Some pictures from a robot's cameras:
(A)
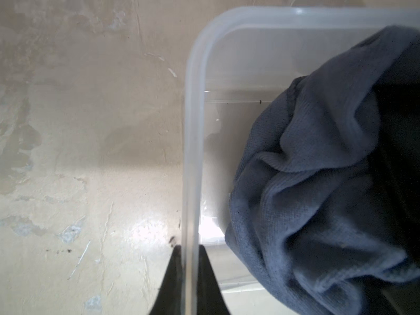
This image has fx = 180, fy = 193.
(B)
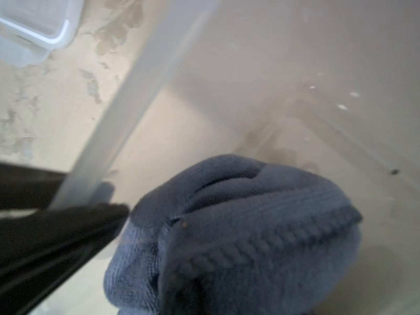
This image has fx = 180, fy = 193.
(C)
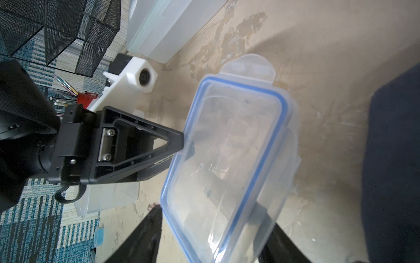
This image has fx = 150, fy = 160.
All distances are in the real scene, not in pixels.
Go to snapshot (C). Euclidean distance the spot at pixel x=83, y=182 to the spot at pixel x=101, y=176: 19 mm
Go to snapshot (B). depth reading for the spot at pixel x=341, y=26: 126 mm
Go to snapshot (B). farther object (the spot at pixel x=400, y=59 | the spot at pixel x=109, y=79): The spot at pixel x=109, y=79
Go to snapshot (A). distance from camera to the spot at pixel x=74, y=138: 134 mm
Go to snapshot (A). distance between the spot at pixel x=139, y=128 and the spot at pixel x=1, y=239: 145 mm
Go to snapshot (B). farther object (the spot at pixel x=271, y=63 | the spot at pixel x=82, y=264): The spot at pixel x=271, y=63
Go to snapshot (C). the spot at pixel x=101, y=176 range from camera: 129 mm
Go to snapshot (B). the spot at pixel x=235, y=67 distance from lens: 144 mm
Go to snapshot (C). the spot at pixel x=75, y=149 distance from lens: 127 mm
